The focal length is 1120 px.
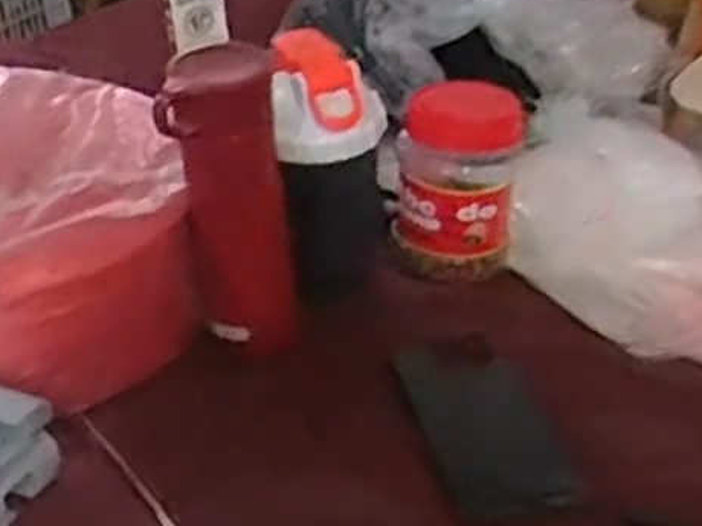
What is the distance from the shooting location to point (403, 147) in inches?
35.08

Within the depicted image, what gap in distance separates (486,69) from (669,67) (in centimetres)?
19.8

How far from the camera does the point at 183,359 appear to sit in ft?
2.751

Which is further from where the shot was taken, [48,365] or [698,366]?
[48,365]

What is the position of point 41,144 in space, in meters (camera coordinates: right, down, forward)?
(-0.229, -0.088, 0.826)

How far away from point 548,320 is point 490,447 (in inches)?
4.50

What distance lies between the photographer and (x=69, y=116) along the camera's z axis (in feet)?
2.982

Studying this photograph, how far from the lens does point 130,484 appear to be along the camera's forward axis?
71.4cm

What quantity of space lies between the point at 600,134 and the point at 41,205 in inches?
22.03

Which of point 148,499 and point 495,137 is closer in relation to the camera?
point 148,499

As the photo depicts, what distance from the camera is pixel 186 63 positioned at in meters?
0.715

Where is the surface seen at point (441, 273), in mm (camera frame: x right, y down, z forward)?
(73, 9, 904)

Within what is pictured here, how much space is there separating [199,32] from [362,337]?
17.87 inches

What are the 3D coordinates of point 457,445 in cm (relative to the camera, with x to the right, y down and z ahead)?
(8.1, 13.9, 85.1)

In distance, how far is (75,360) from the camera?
0.906 metres

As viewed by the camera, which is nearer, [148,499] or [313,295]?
[148,499]

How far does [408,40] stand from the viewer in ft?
3.674

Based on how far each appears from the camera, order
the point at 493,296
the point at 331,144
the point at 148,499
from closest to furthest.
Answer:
the point at 148,499 < the point at 331,144 < the point at 493,296

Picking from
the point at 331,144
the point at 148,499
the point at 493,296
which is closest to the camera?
the point at 148,499

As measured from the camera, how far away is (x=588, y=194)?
100.1 cm

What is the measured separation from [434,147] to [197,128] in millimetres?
213

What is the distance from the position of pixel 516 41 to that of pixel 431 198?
0.992 feet

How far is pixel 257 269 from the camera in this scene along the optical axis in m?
0.822
